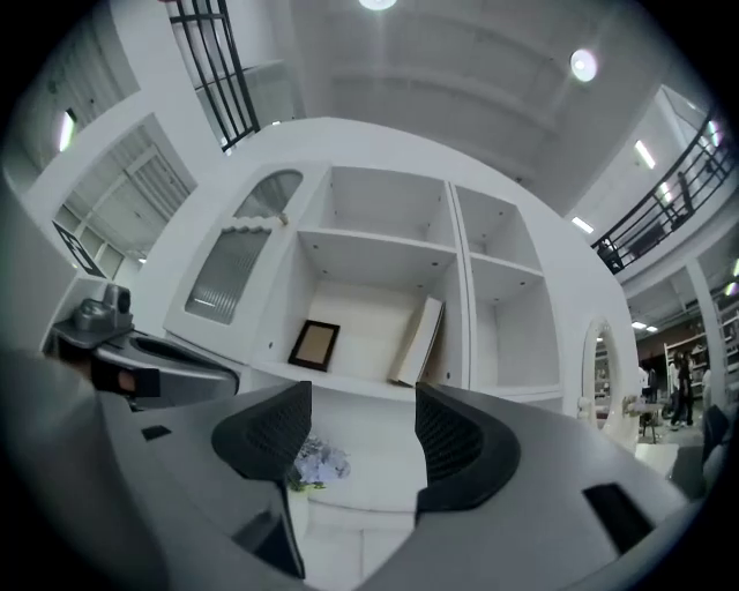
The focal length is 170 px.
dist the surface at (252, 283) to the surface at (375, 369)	40 cm
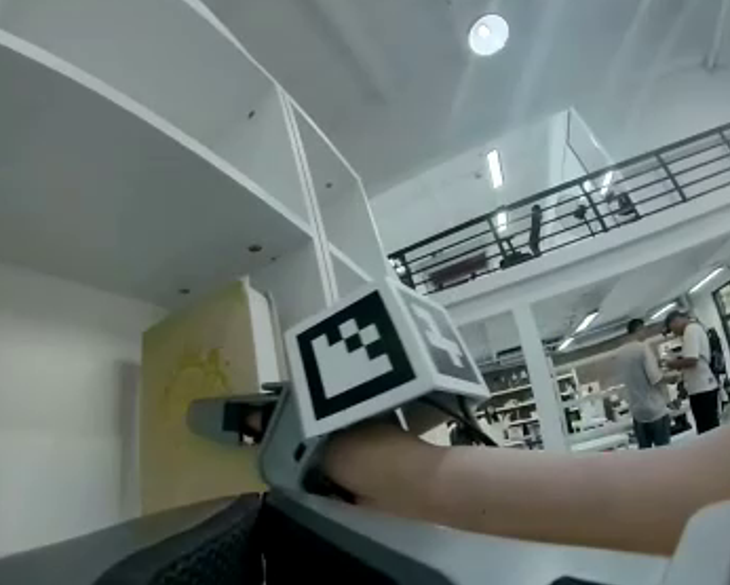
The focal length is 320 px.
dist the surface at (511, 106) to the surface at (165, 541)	528 cm
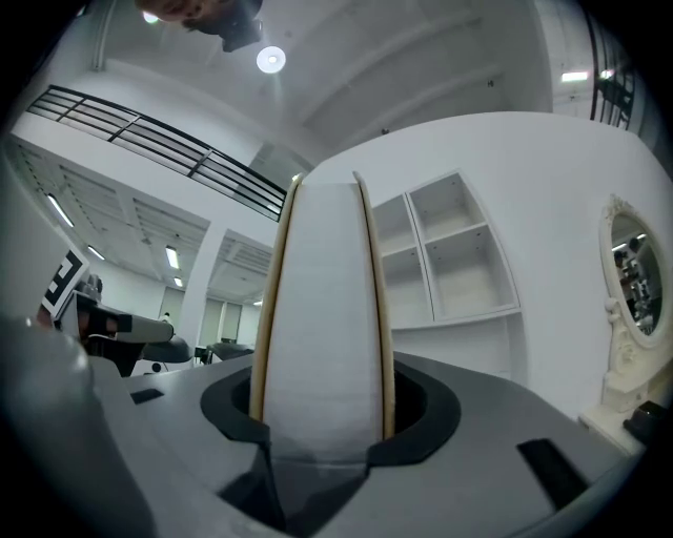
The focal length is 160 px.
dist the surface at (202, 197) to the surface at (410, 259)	233 cm
